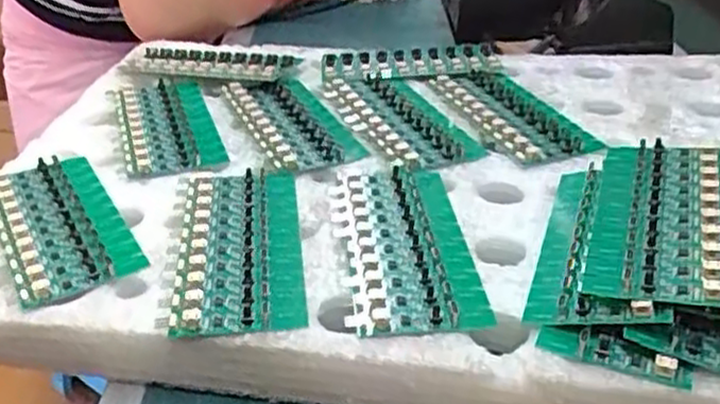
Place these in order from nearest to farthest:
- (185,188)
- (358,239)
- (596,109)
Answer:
(358,239) → (185,188) → (596,109)

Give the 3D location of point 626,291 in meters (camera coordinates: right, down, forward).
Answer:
(0.114, 0.038, 0.330)

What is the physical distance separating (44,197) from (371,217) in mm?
192

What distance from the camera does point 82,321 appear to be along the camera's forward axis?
1.152 ft

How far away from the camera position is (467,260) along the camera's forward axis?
382mm

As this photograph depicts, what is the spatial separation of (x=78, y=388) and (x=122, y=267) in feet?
3.673

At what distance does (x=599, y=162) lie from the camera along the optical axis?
1.476 feet

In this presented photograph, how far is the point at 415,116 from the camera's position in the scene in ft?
1.696

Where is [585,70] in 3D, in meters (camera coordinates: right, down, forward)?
(0.174, -0.102, 0.591)

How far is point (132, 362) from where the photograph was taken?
0.353 meters

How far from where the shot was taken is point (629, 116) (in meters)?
0.528

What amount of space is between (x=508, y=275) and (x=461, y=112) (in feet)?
0.585

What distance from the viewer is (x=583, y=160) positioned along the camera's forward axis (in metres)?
0.462

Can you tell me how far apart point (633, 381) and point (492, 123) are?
230mm

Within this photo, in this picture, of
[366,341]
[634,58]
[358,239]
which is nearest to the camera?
[366,341]

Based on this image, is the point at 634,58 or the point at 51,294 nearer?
the point at 51,294

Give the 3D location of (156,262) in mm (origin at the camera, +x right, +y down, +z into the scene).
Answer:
(-103, 31, 384)

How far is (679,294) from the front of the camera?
12.79 inches

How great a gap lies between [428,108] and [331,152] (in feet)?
0.317

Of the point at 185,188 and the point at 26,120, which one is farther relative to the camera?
the point at 26,120

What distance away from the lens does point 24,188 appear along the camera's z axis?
452mm

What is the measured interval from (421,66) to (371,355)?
31.5cm

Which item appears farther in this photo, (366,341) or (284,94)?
(284,94)
